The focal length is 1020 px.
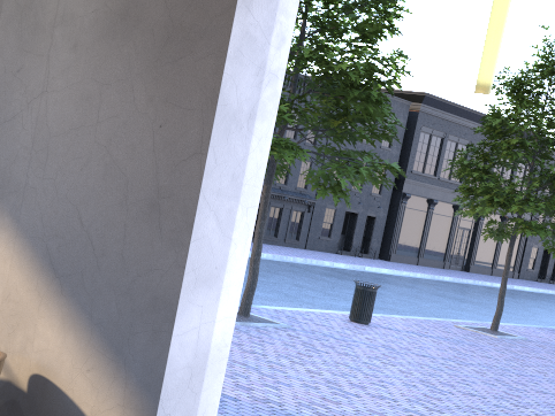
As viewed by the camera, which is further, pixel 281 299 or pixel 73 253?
pixel 281 299

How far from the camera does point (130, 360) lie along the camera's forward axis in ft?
19.2

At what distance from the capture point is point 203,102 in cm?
571

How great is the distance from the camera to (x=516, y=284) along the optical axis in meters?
50.8

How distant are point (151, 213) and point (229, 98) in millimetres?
808

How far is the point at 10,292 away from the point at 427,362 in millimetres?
10284

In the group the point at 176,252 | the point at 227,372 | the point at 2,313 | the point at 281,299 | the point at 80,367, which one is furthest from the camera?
the point at 281,299

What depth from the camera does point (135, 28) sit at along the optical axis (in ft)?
20.2

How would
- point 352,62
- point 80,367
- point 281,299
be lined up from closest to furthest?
point 80,367, point 352,62, point 281,299

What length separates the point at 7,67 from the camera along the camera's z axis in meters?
6.99

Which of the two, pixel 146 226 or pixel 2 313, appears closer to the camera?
pixel 146 226

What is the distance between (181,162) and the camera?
5.77 metres

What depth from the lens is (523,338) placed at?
2291 centimetres

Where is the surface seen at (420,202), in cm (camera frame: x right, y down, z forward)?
(681, -23, 4941)

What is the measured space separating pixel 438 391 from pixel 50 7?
841 cm

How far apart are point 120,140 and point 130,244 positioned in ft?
2.12

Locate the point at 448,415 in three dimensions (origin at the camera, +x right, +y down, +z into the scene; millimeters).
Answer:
(1961, 2392, 11796)

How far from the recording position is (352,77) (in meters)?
14.8

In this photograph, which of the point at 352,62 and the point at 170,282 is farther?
the point at 352,62

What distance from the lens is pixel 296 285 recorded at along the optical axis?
86.8 feet

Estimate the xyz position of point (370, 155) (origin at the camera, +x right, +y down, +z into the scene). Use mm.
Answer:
(1548, -874, 17393)

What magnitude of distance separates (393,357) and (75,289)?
32.9 ft

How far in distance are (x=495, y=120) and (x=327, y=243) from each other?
23.3 m
